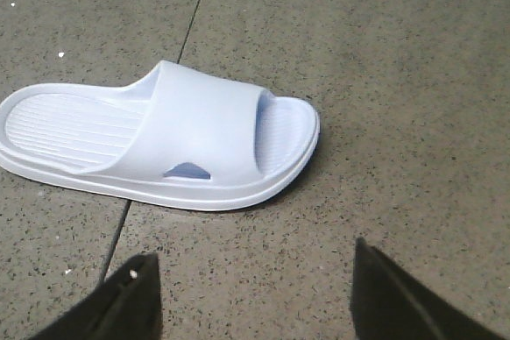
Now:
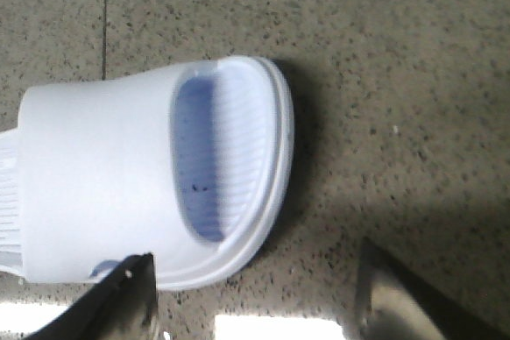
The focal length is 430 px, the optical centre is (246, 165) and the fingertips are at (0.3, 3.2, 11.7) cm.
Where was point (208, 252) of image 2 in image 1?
[258, 177]
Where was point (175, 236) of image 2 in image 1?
[244, 159]
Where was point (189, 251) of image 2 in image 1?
[246, 172]
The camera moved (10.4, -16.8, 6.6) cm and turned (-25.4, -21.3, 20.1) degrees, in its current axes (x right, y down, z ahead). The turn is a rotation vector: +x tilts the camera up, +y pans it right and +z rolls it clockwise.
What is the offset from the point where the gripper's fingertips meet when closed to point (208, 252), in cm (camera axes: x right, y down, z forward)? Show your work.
In image 1: (258, 177)
Lens distortion: small
Without the rotation = (258, 177) rotated by (25.4, 21.3, -20.1) degrees = (403, -69)
Shift in y = -69 - 252 = -321 px
Pixels from centre = -69 - 165 = -234 px
Depth = (focal length · move down - pixels from centre · move ahead) / shift = (430 · (-16.8) - (-234) · 6.6) / (-321) = (-7224 - (-1544.4)) / (-321) = -5679.6 / (-321) = 17.7 cm
Right of the camera = (x - centre x) · depth / focal length = (208 - 246) · 17.7 / 430 = -1.6 cm
Down from the camera = (y - centre y) · depth / focal length = (252 - 165) · 17.7 / 430 = 3.6 cm
Offset = (right, down, depth) - fingertips = (-1.6, 3.6, 17.7) - (0.3, 3.2, 11.7) = (-1.9, 0.4, 6.0) cm
Between the fingers? no
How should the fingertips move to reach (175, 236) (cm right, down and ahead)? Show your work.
In image 1: (244, 159)
Lens distortion: small
Without the rotation = (244, 159) rotated by (25.4, 21.3, -20.1) degrees = (379, -84)
Shift in y = -84 - 236 = -320 px
Pixels from centre = -84 - 165 = -249 px
Depth = (focal length · move down - pixels from centre · move ahead) / shift = (430 · (-16.8) - (-249) · 6.6) / (-320) = (-7224 - (-1643.4)) / (-320) = -5580.6 / (-320) = 17.4 cm
Right of the camera = (x - centre x) · depth / focal length = (175 - 246) · 17.4 / 430 = -2.9 cm
Down from the camera = (y - centre y) · depth / focal length = (236 - 165) · 17.4 / 430 = 2.9 cm
Offset = (right, down, depth) - fingertips = (-2.9, 2.9, 17.4) - (0.3, 3.2, 11.7) = (-3.2, -0.3, 5.7) cm
Between the fingers? no
